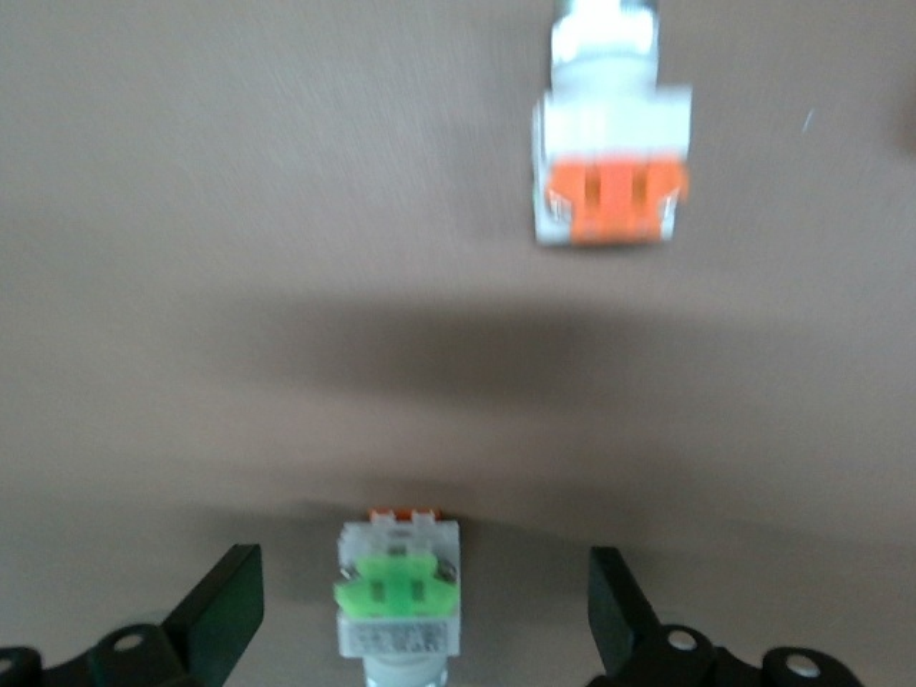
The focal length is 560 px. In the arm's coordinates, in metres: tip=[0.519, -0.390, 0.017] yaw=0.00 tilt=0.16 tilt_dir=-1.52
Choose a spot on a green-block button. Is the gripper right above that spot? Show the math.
Green-block button: at (397, 608)
Going straight down, the gripper lands at: (427, 557)
Offset right in the picture ~ -0.010 m
Offset up in the picture ~ -0.015 m
Picture right, in the arm's axes = (cos(yaw), sin(yaw)) = (cos(0.00), sin(0.00)) = (1.000, 0.000)
Picture up, in the arm's axes = (-sin(yaw), cos(yaw)) = (0.000, 1.000)
Move = offset right * picture right + offset up * picture up = -0.010 * (1.000, 0.000) + (-0.015) * (0.000, 1.000) = (-0.010, -0.015) m
New position = tip + move = (0.519, -0.390) + (-0.010, -0.015) = (0.509, -0.405) m
Length of the move = sqrt((-0.010)**2 + (-0.015)**2) = 0.018 m
Lined up (within 0.02 m)? 0.018 < 0.02, so yes
